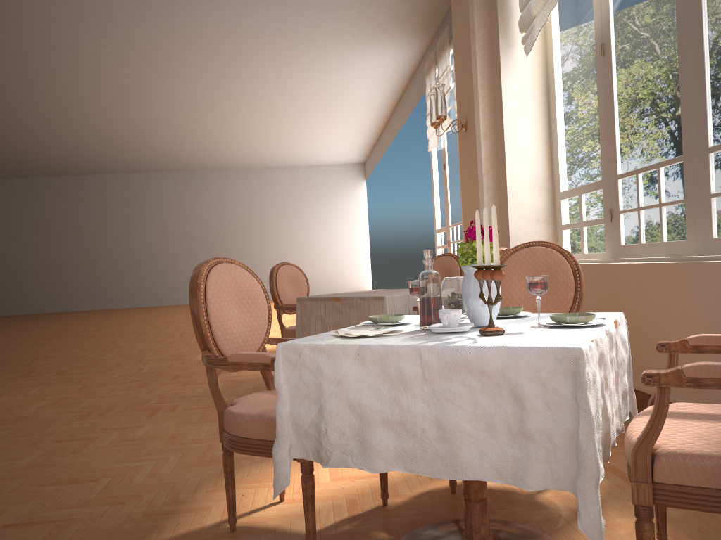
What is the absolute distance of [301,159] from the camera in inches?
702

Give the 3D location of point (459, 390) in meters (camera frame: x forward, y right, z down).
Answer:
(1.40, 0.22, 0.25)

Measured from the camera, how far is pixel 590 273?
12.3 ft

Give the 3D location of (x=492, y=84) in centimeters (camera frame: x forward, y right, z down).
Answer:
(475, 100, -147)

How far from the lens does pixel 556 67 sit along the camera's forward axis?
445 centimetres

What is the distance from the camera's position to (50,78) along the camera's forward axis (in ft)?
31.3

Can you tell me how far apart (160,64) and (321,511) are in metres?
8.49

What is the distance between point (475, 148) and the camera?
4803mm

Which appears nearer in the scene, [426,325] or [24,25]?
[426,325]

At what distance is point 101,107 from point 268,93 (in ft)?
10.2

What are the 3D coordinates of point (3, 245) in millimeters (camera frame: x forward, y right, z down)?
(18257, -10428, -953)

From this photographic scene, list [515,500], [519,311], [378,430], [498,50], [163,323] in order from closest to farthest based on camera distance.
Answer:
[378,430], [519,311], [515,500], [498,50], [163,323]

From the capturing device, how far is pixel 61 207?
1837 centimetres

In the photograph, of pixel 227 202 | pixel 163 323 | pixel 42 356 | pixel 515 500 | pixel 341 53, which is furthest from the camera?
pixel 227 202

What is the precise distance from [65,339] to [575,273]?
8.94 metres

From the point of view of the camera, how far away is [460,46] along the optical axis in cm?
505

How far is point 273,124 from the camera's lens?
1342 cm

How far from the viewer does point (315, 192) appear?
748 inches

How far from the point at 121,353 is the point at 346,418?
6453 mm

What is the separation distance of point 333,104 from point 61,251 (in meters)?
10.8

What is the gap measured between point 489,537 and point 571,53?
3.47 metres

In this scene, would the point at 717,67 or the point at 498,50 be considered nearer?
the point at 717,67

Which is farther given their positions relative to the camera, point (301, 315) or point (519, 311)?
point (301, 315)
